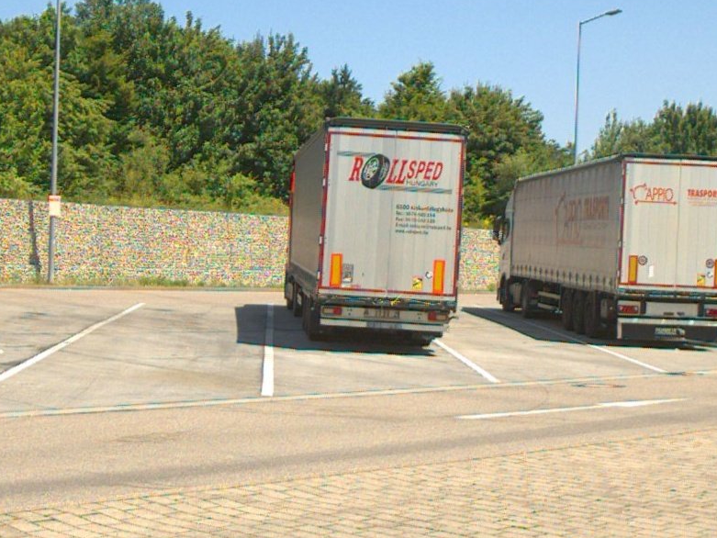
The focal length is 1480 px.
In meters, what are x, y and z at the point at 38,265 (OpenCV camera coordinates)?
(-10.43, -0.11, 47.85)

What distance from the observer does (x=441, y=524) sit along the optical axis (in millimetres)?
8419

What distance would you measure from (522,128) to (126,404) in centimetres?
5602

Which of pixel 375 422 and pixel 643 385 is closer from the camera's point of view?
pixel 375 422

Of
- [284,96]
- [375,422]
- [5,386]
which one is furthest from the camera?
[284,96]

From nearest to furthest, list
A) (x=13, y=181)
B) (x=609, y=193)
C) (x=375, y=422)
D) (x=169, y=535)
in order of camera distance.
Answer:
(x=169, y=535)
(x=375, y=422)
(x=609, y=193)
(x=13, y=181)

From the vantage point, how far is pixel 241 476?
10769 mm

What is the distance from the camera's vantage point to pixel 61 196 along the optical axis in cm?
5090

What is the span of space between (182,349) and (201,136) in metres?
32.9

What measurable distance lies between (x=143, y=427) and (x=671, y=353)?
18314 millimetres

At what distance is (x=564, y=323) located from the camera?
39.6 meters

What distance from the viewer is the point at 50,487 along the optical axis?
1000cm

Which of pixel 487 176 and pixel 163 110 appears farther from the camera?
pixel 487 176

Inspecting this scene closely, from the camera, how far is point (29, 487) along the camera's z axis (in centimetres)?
1001

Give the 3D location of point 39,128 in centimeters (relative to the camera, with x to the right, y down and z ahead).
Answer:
(-1094, -459, 5051)

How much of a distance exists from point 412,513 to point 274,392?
35.0 ft

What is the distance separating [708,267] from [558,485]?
913 inches

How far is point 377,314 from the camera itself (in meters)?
27.0

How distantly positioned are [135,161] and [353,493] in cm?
4548

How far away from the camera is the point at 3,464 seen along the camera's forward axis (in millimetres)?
11341

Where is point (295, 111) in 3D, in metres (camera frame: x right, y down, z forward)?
(-2.61, -6.15, 60.92)

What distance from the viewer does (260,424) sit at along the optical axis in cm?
1501

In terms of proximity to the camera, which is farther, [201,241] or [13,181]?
[201,241]
